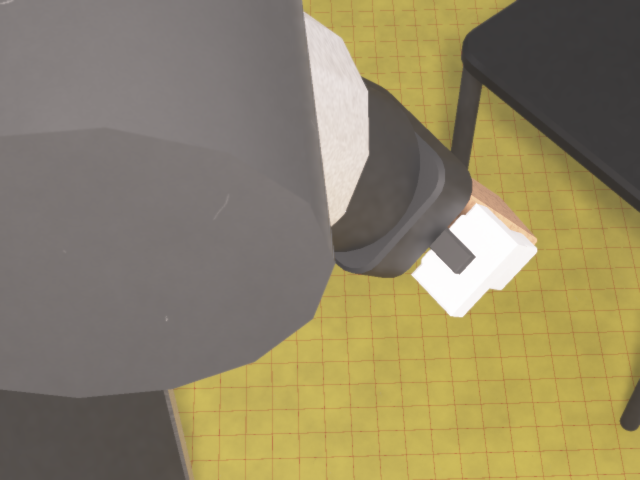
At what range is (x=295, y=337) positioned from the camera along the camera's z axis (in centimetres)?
175.0

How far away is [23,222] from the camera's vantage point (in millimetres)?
219

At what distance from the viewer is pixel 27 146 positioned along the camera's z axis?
20.1 centimetres

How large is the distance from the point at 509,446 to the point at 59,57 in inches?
59.50

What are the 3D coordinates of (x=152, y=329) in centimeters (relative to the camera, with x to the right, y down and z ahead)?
(-3.7, 2.0, 25.7)

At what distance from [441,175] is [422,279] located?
0.05 metres

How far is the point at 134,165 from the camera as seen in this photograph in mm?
209

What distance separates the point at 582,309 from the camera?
1.78 meters

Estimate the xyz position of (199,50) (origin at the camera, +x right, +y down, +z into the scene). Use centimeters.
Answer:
(-2.3, -3.5, 21.9)

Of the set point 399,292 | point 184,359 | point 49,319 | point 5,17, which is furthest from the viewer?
point 399,292

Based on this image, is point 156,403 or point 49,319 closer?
point 49,319

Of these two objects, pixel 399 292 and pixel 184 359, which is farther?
pixel 399 292

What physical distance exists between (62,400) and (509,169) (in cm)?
139.7

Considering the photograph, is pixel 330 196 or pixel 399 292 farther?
pixel 399 292

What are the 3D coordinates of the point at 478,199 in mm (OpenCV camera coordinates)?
(63, -16, 466)

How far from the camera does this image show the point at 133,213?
0.723 ft

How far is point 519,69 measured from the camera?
4.699ft

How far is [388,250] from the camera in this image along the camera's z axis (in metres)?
0.38

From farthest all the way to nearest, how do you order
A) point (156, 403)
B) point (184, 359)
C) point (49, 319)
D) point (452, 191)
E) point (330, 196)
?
1. point (156, 403)
2. point (452, 191)
3. point (330, 196)
4. point (184, 359)
5. point (49, 319)

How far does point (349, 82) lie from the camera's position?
0.31 meters

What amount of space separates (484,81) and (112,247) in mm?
1254

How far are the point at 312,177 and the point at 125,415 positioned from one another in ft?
2.04

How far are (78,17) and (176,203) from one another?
0.04 m
